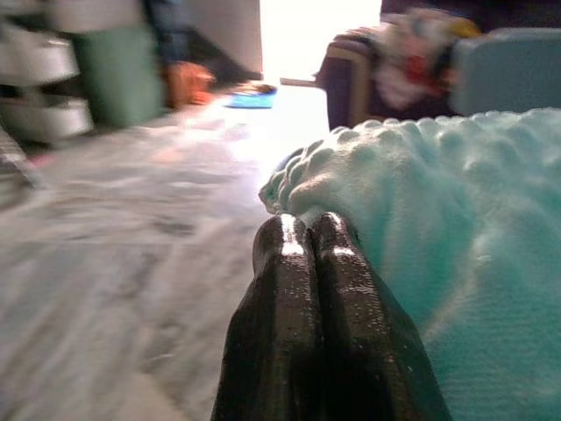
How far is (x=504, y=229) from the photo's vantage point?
0.097 m

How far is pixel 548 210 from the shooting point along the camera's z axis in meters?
0.100

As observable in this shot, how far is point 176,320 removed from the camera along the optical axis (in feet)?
3.283

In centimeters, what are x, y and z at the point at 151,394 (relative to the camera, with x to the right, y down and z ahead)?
(-31.4, 44.5, 84.1)

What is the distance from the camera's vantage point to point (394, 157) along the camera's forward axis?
115mm

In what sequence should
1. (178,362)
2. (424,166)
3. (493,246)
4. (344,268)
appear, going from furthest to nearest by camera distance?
(178,362) > (424,166) > (493,246) > (344,268)

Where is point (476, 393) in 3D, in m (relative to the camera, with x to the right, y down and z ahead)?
(0.041, 0.039, 0.074)

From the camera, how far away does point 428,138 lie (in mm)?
132

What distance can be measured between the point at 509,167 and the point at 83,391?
1026 millimetres

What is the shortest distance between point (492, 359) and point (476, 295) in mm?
14

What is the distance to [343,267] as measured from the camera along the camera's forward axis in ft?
0.223

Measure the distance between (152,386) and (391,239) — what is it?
0.933 metres

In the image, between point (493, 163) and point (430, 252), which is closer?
point (430, 252)

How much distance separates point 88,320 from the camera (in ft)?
3.297

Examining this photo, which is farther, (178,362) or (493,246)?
(178,362)

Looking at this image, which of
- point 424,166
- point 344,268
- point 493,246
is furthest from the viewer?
point 424,166

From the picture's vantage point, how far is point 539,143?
0.124 m

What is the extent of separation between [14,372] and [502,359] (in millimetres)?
1152

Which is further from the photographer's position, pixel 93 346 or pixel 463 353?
pixel 93 346

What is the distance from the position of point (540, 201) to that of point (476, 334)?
49 mm

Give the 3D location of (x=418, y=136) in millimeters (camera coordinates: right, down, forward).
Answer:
(50, -26, 131)

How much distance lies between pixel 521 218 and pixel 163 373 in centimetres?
95.2

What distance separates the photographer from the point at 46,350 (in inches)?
36.67
